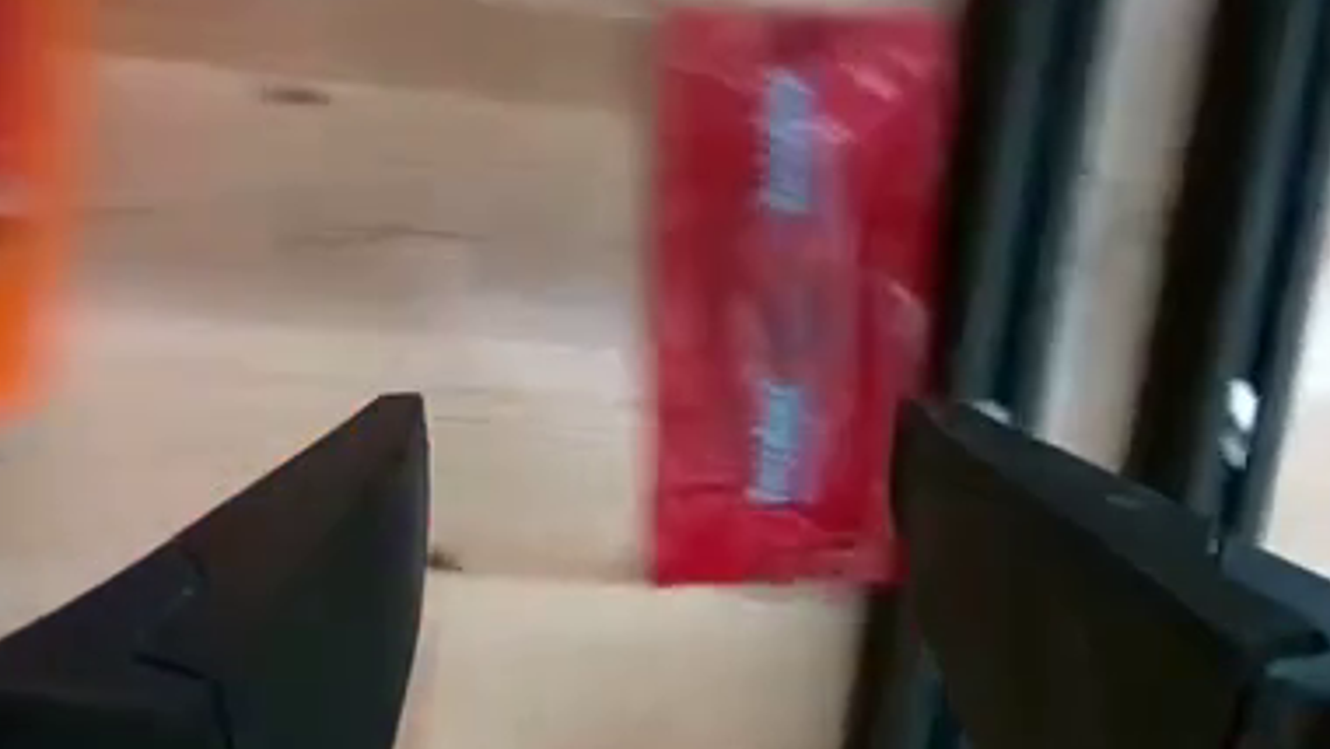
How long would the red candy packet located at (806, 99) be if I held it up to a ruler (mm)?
Measured along its longest side, the red candy packet located at (806, 99) is about 112 millimeters.

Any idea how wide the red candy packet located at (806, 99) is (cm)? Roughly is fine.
The red candy packet located at (806, 99) has a width of 6 centimeters.

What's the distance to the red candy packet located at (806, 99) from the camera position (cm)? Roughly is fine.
From the viewpoint of this photo, the red candy packet located at (806, 99) is 21 centimeters away.

